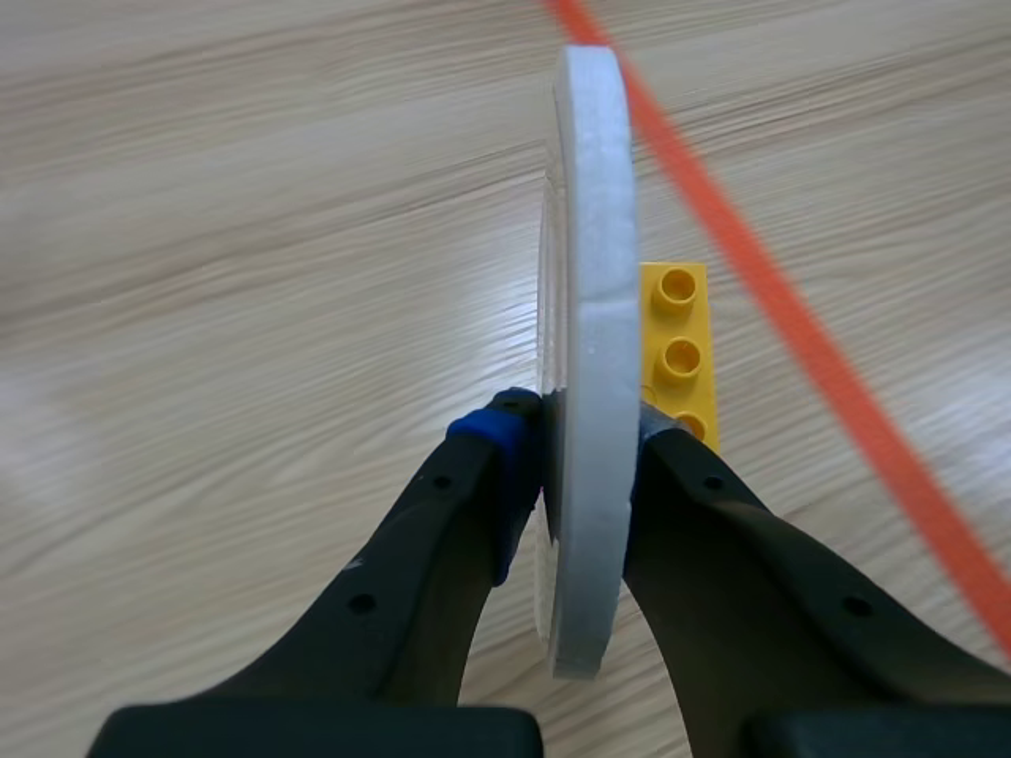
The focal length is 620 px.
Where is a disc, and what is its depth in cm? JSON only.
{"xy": [588, 288], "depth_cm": 8.1}
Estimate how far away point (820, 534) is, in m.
0.221
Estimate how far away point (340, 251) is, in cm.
26.8
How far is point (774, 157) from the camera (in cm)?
30.8
